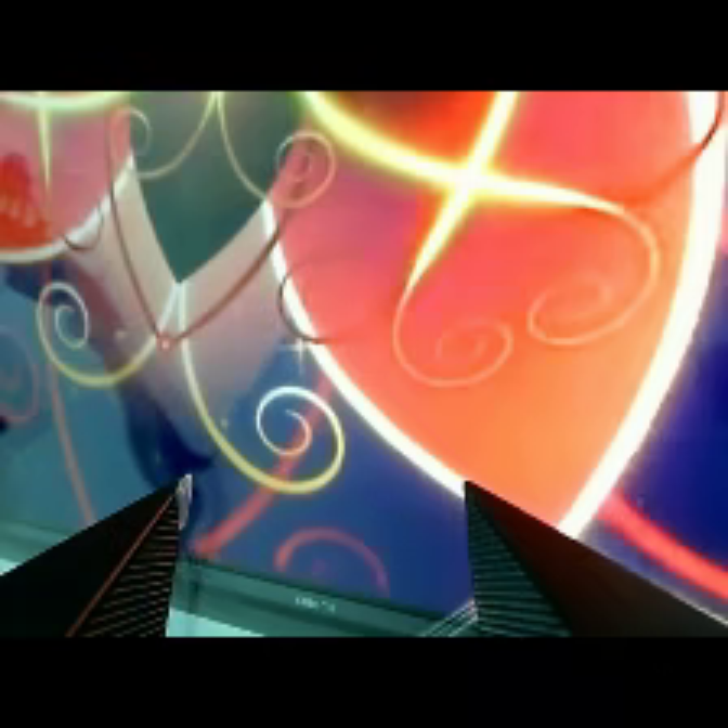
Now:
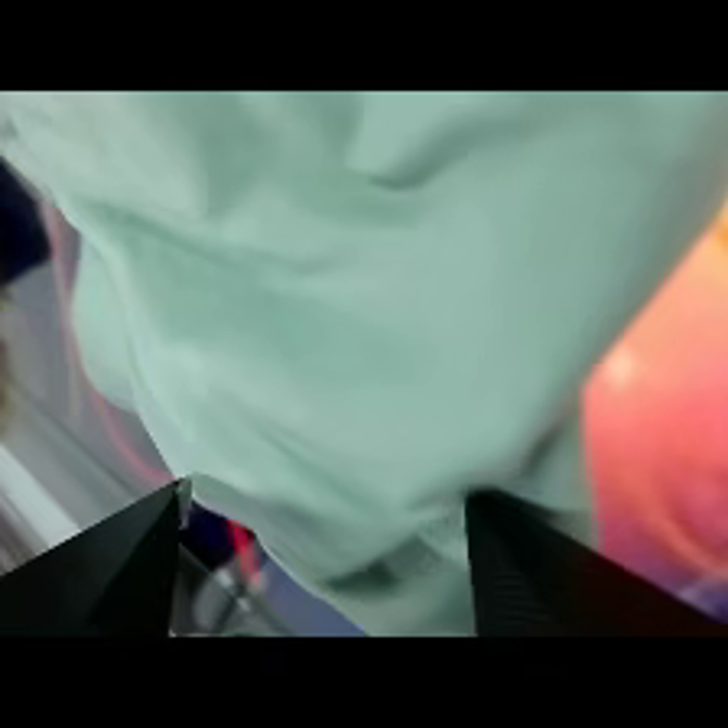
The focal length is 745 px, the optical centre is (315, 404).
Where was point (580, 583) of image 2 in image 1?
on the gripper
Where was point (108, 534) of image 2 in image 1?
on the gripper
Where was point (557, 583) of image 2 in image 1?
on the gripper
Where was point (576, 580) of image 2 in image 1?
on the gripper
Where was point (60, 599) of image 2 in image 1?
on the gripper
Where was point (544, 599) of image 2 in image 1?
on the gripper
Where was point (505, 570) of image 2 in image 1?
on the gripper
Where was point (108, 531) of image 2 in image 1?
on the gripper
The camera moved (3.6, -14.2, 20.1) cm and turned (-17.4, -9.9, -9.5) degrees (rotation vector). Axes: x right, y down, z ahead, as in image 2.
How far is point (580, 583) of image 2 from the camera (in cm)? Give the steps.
Same point in image 1: it moves with the camera, so can't triangulate
Depth by eye ~ 14.0 cm
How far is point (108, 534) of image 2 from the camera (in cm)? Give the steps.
Same point in image 1: it moves with the camera, so can't triangulate
Depth by eye ~ 16.3 cm
